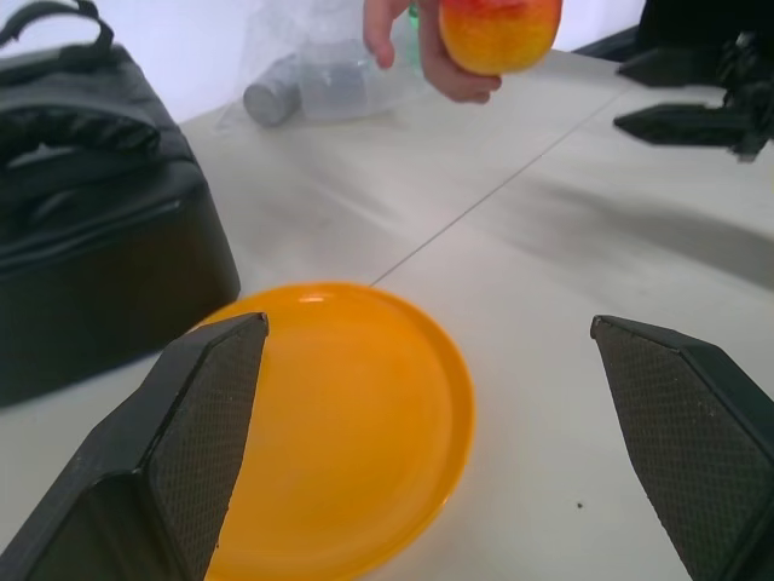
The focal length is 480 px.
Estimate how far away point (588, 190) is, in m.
0.453
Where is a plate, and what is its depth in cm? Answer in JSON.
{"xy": [360, 429], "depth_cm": 27.9}
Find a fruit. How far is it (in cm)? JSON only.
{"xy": [492, 36], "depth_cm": 25.2}
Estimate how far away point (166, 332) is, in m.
0.334
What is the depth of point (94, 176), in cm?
29.7
